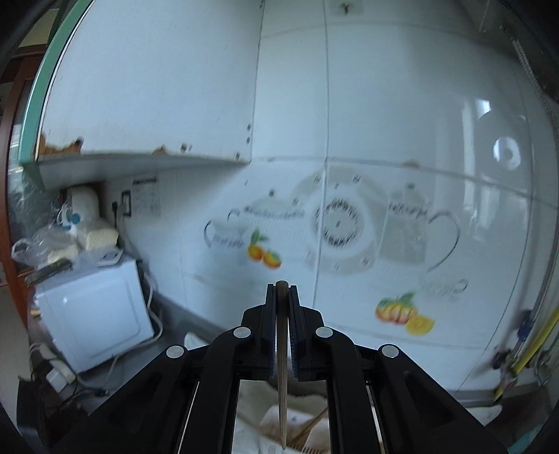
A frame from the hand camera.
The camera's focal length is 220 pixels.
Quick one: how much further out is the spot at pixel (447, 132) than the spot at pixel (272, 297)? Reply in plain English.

Roughly 81 mm.

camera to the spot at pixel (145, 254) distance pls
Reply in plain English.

That's 571 mm.

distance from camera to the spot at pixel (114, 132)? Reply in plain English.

It's 135 mm away.

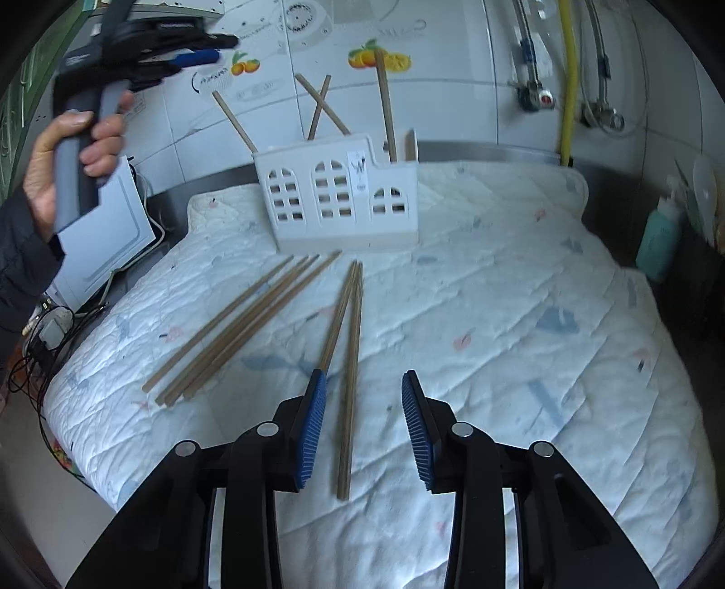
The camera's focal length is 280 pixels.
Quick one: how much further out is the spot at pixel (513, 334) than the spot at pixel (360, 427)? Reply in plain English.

Roughly 40 mm.

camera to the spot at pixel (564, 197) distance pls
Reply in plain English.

That's 346 mm.

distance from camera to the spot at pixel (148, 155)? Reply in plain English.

It's 474 mm away.

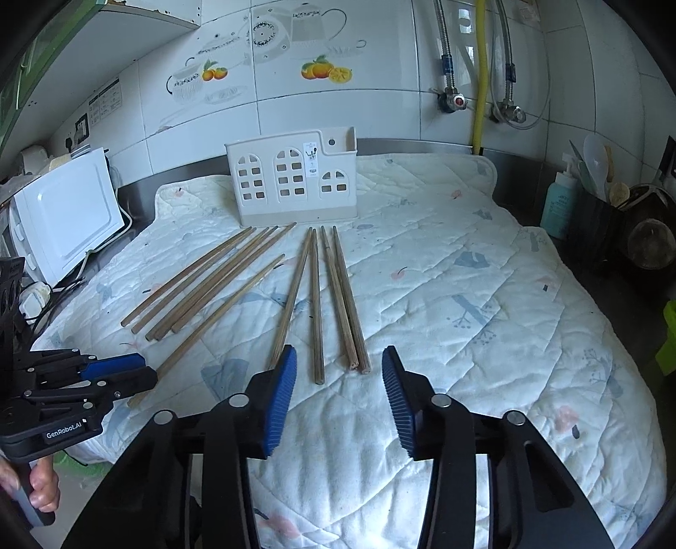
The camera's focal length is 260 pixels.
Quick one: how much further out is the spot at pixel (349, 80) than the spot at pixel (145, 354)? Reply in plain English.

Roughly 199 mm.

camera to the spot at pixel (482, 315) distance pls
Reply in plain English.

That's 206 mm.

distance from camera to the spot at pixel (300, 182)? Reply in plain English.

It's 352 mm away.

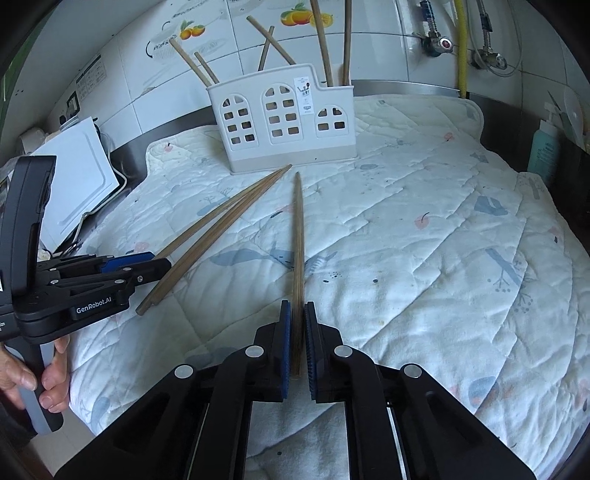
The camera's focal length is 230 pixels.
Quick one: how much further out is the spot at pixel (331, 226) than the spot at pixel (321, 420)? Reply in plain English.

Roughly 104 mm.

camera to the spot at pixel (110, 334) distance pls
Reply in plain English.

That's 137 mm.

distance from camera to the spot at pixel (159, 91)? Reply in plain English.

It's 378 mm away.

